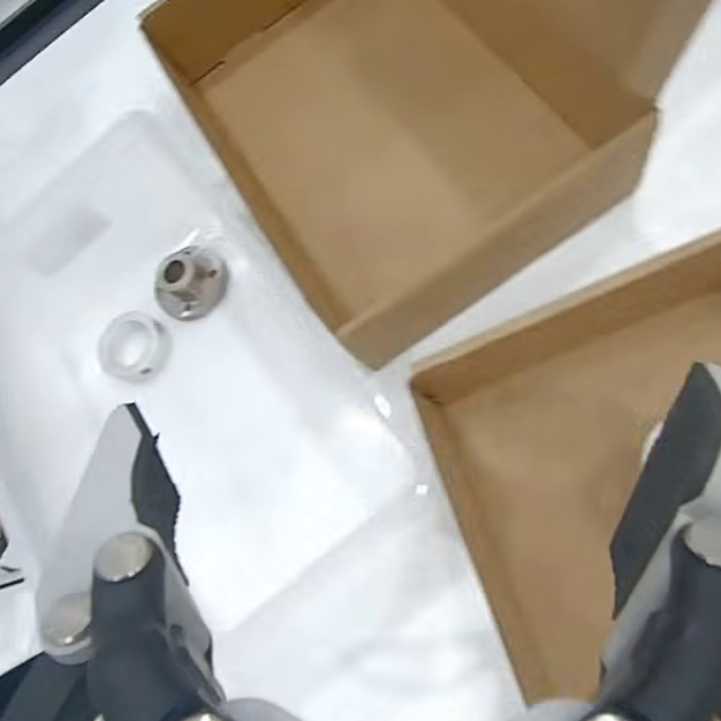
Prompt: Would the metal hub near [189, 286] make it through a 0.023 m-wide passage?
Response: No

